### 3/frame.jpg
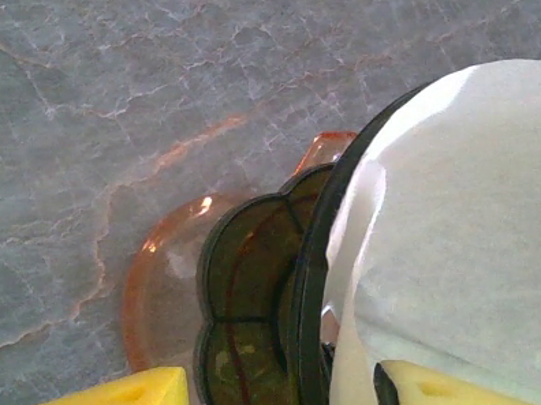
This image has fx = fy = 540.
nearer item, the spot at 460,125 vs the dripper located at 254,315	The spot at 460,125
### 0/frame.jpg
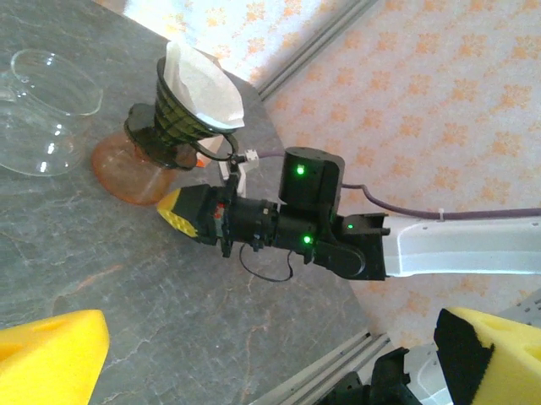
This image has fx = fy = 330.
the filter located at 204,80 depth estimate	338 mm
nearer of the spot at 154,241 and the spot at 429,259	The spot at 429,259
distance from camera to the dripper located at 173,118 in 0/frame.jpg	334 mm
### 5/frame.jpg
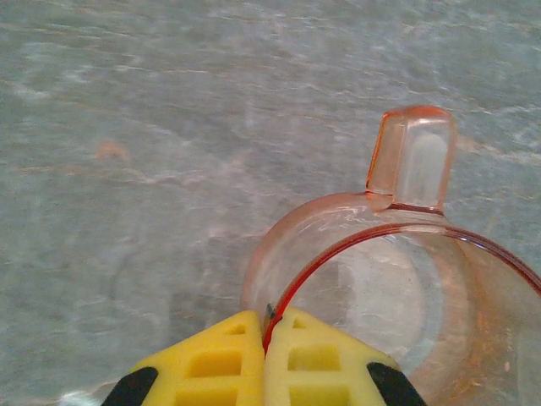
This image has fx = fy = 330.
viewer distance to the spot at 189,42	219 mm
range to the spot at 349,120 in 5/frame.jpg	227 mm
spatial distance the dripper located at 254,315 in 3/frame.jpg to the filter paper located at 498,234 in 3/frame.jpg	70 mm
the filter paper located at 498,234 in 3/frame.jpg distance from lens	120 mm
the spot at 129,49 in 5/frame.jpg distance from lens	212 mm
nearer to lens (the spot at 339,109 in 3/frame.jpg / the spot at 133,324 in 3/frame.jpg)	The spot at 133,324 in 3/frame.jpg
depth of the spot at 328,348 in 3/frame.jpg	86 mm
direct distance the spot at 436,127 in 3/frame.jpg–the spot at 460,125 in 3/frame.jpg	7 mm
